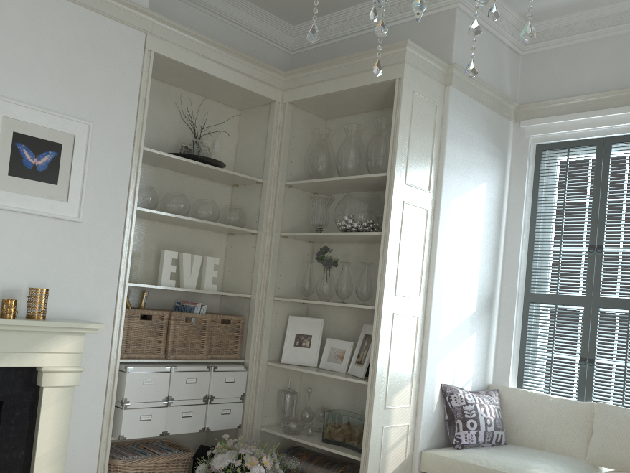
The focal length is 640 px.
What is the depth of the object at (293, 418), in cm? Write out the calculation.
Endpoints: (288, 400), (294, 434)
Physical size ≈ 21.0 cm
Size in pixels = √((294 − 288)² + (434 − 400)²) = 35 px
Depth = focal length × physical size / size in pixels = 640 × 21.0 / 35 = 384.0 cm
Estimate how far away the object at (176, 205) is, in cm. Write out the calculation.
Endpoints: (159, 200), (190, 205)
Physical size ≈ 18.5 cm
Size in pixels = √((190 − 159)² + (205 − 200)²) = 31 px
Depth = focal length × physical size / size in pixels = 640 × 18.5 / 31 = 381.9 cm
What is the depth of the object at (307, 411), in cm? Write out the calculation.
Endpoints: (310, 387), (306, 433)
Physical size ≈ 29.2 cm
Size in pixels = √((310 − 306)² + (433 − 387)²) = 46 px
Depth = focal length × physical size / size in pixels = 640 × 29.2 / 46 = 406.3 cm
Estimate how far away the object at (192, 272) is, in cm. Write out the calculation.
Endpoints: (159, 267), (218, 274)
Physical size ≈ 35.4 cm
Size in pixels = √((218 − 159)² + (274 − 267)²) = 59 px
Depth = focal length × physical size / size in pixels = 640 × 35.4 / 59 = 384.0 cm
